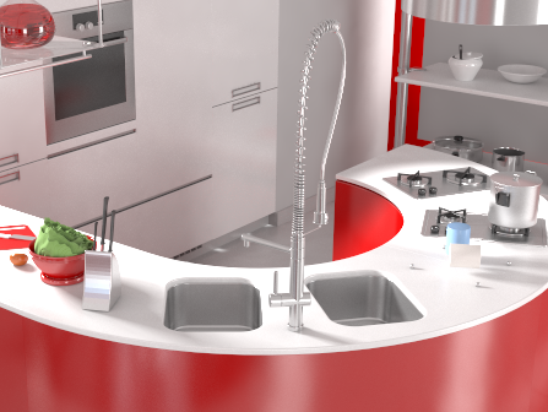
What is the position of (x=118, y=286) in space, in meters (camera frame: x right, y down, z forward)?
(-0.50, 0.26, 3.46)

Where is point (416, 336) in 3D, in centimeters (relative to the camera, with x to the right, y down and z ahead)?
(42, 39, 327)

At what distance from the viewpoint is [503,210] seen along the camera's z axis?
13.2 ft

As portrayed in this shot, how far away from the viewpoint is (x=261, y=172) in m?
6.39

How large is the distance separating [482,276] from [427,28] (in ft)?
11.1

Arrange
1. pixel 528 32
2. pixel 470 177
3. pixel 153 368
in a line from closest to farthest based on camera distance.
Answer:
pixel 153 368 < pixel 470 177 < pixel 528 32

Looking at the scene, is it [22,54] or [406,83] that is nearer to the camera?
[22,54]

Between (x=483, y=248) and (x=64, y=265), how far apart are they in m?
1.50

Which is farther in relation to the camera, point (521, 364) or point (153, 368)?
point (521, 364)

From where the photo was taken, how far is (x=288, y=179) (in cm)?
665

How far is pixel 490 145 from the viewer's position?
22.2 ft

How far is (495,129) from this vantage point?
22.0 ft

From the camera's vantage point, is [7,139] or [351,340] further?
[7,139]

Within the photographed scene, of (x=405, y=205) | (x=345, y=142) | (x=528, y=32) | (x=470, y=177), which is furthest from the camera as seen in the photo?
(x=345, y=142)

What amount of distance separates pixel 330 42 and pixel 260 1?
2.59 ft

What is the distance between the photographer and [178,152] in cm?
573

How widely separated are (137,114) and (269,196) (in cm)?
134

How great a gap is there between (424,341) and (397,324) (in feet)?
0.33

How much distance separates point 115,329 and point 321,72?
12.2 feet

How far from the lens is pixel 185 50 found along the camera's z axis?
561cm

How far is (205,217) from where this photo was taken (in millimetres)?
6046

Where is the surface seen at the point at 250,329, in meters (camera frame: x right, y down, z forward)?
(-0.08, 0.42, 3.69)

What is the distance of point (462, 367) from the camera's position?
11.2 feet
